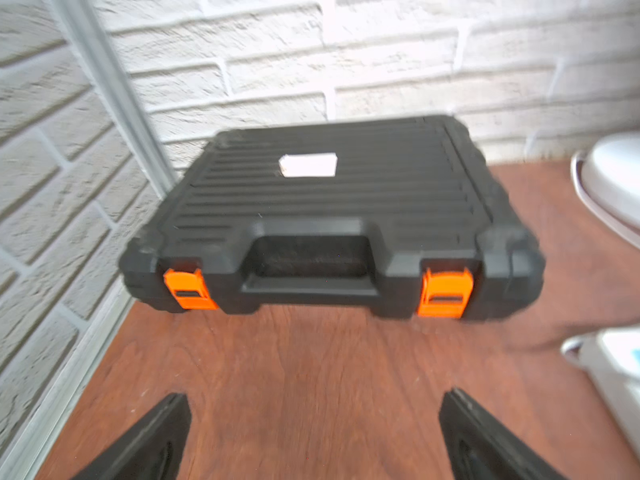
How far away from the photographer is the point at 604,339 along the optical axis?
195 millimetres

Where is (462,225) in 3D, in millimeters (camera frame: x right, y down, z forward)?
(112, -11, 212)

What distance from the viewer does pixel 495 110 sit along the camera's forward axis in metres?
0.385

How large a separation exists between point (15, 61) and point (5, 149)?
0.084m

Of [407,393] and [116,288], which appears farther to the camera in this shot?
[116,288]

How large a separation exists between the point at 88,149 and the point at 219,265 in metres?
0.269

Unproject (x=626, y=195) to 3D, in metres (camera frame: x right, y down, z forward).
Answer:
(0.334, -0.046, 0.291)

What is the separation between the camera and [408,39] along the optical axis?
338mm

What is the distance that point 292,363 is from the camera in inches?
9.26

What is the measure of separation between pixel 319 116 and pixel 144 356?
0.352 metres

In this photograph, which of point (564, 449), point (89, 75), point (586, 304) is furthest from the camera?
point (89, 75)

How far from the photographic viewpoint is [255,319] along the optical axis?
0.881 feet

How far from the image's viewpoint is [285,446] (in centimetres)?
19.6

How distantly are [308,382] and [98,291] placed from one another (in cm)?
28.9

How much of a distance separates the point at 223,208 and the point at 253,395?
0.520 feet

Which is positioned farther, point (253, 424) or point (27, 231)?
point (27, 231)

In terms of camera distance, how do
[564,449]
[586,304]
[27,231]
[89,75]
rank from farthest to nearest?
[89,75] > [27,231] > [586,304] > [564,449]

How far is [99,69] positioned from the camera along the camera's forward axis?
0.340m

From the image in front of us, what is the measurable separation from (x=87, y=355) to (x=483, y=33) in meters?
0.587

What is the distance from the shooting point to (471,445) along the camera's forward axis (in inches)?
3.01

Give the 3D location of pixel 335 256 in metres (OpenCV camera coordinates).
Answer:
(0.013, 0.014, 0.238)

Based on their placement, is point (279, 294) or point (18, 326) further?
point (18, 326)

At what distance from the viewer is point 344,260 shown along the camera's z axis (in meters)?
0.239
